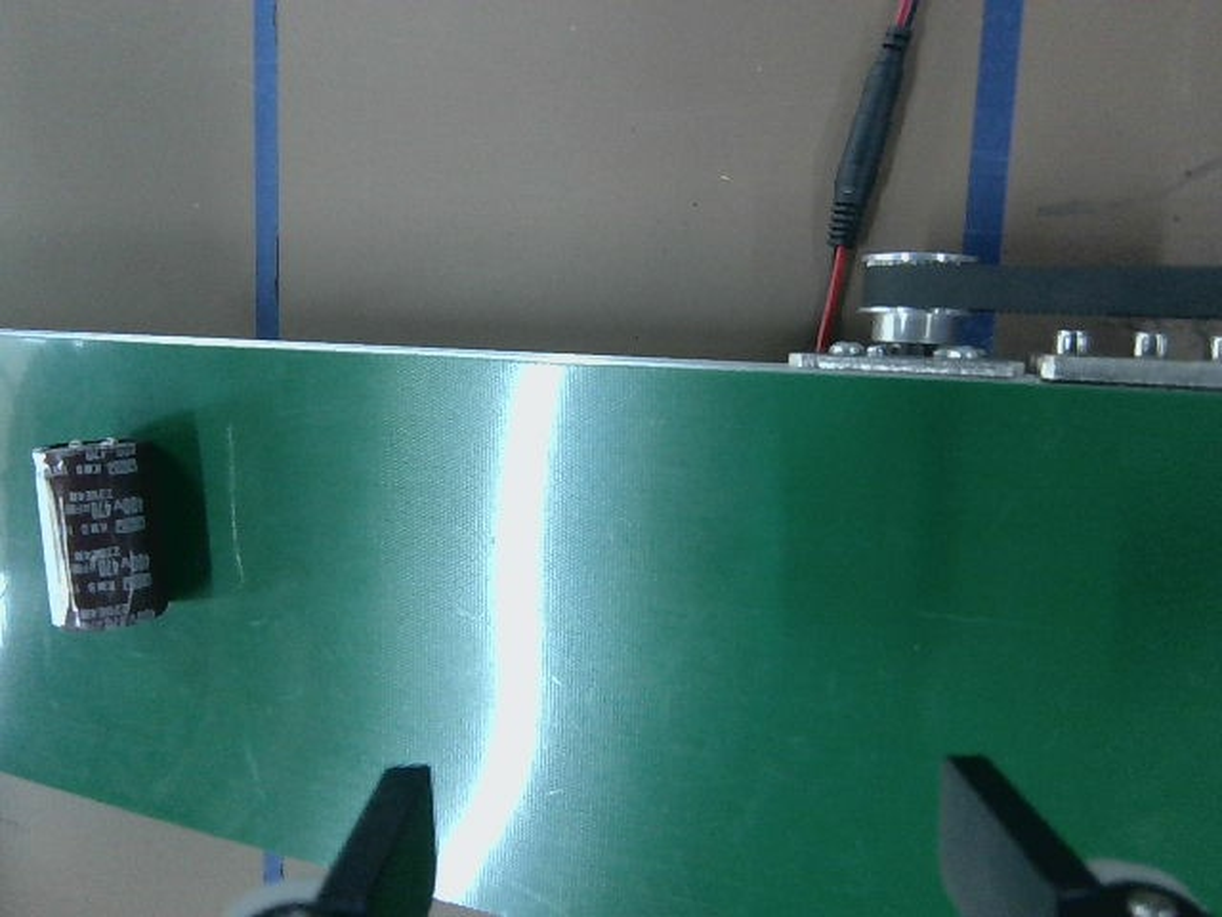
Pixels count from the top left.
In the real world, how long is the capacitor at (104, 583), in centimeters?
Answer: 5.3 centimeters
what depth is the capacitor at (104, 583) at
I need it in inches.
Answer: 9.8 inches
